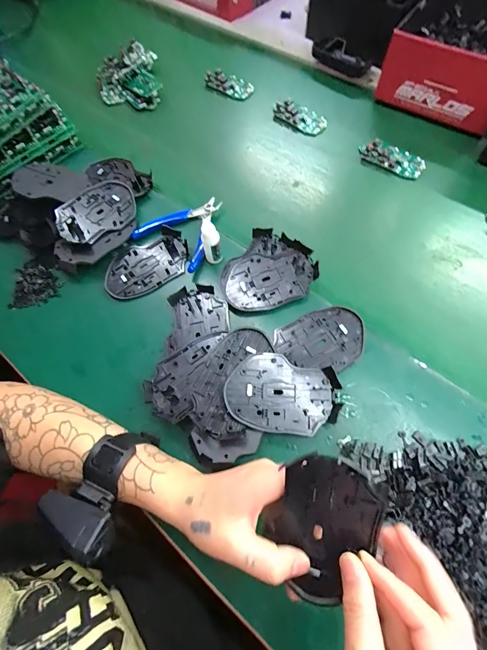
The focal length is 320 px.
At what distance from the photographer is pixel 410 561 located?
21.3cm

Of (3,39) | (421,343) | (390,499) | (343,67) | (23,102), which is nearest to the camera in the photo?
(390,499)

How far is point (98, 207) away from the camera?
436mm

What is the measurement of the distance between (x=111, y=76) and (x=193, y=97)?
16.5 cm

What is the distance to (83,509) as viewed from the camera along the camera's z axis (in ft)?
0.848

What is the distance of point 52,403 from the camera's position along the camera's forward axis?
0.990ft

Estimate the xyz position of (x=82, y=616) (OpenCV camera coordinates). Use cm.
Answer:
(-12.4, 22.3, 24.1)

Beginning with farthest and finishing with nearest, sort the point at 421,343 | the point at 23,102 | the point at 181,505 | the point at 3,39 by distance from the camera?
1. the point at 3,39
2. the point at 23,102
3. the point at 421,343
4. the point at 181,505

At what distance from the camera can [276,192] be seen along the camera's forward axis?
47.5 centimetres

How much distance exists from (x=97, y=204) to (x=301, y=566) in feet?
1.538

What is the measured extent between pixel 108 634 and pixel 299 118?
0.681 metres

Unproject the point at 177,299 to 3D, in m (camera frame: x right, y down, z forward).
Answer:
(-0.082, -0.031, 0.390)

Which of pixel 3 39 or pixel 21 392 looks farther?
pixel 3 39

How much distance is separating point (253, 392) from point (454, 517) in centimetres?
20.6

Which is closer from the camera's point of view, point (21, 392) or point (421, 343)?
point (21, 392)

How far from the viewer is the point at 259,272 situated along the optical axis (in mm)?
392

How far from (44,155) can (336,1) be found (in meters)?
0.592

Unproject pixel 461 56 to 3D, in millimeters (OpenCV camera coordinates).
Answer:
(298, -368, 432)

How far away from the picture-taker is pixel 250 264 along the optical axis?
39.6 cm

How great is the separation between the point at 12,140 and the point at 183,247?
1.042ft

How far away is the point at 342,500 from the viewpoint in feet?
0.696

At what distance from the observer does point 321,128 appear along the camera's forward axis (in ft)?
1.716

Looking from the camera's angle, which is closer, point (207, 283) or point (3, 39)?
point (207, 283)
